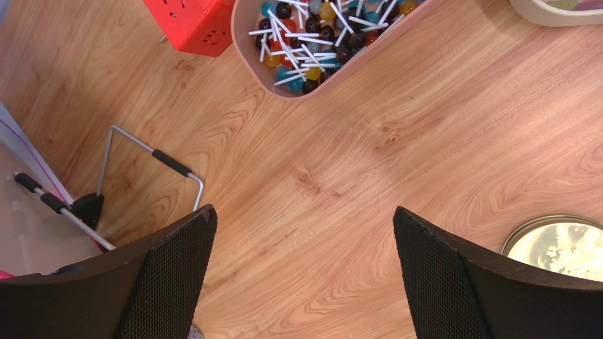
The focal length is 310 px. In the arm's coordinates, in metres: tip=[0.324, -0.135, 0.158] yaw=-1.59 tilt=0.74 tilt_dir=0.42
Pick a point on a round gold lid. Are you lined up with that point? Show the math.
Round gold lid: at (556, 243)
Going straight down, the gripper lands at: (363, 160)
Gap right in the picture ~ 0.156 m
Gap up in the picture ~ -0.052 m
Picture right, in the arm's axes = (cos(yaw), sin(yaw)) = (cos(-1.59), sin(-1.59)) = (-0.019, -1.000)
Picture up, in the arm's axes = (-sin(yaw), cos(yaw)) = (1.000, -0.019)
Move = gap right * picture right + gap up * picture up = 0.156 * (-0.019, -1.000) + (-0.052) * (1.000, -0.019) = (-0.055, -0.155) m
New position = tip + move = (0.324, -0.135) + (-0.055, -0.155) = (0.269, -0.290) m
Distance to move = sqrt((-0.055)**2 + (-0.155)**2) = 0.164 m
Lined up (within 0.02 m)? 0.164 >= 0.02, so no
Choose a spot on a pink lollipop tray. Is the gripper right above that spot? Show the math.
Pink lollipop tray: at (248, 15)
Going straight down, the gripper lands at: (363, 160)
Gap right in the picture ~ -0.098 m
Gap up in the picture ~ 0.124 m
Picture right, in the arm's axes = (cos(yaw), sin(yaw)) = (cos(-1.59), sin(-1.59)) = (-0.019, -1.000)
Picture up, in the arm's axes = (-sin(yaw), cos(yaw)) = (1.000, -0.019)
Move = gap right * picture right + gap up * picture up = -0.098 * (-0.019, -1.000) + 0.124 * (1.000, -0.019) = (0.126, 0.096) m
New position = tip + move = (0.324, -0.135) + (0.126, 0.096) = (0.450, -0.039) m
Distance to move = sqrt(0.126**2 + 0.096**2) = 0.158 m
Lined up (within 0.02 m)? 0.158 >= 0.02, so no
